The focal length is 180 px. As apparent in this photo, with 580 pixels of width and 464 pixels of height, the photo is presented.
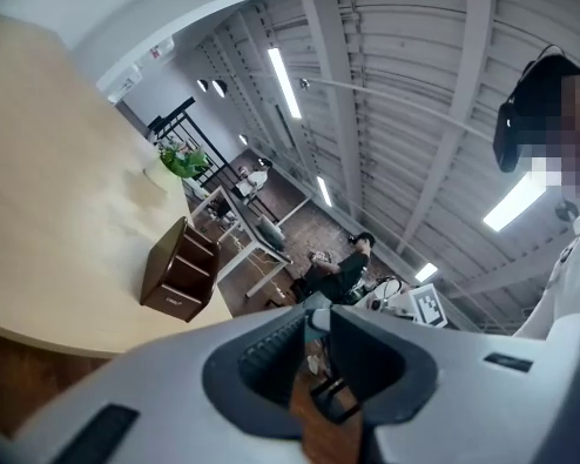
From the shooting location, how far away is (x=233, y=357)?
0.224ft

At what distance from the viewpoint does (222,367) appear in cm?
6.4

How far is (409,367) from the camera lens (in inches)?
1.97

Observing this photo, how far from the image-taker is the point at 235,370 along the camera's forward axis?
64 millimetres
